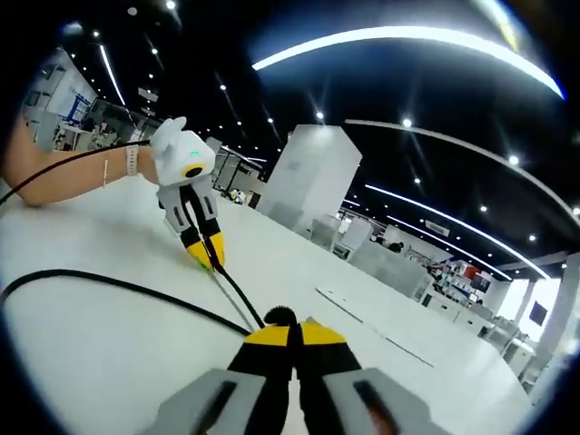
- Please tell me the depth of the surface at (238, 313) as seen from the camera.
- 18.4 cm
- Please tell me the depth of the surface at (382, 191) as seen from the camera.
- 475.4 cm
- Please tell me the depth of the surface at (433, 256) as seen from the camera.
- 404.0 cm
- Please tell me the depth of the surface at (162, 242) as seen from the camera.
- 24.9 cm
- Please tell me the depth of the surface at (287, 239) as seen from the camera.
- 85.0 cm
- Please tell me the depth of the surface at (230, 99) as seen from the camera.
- 378.1 cm
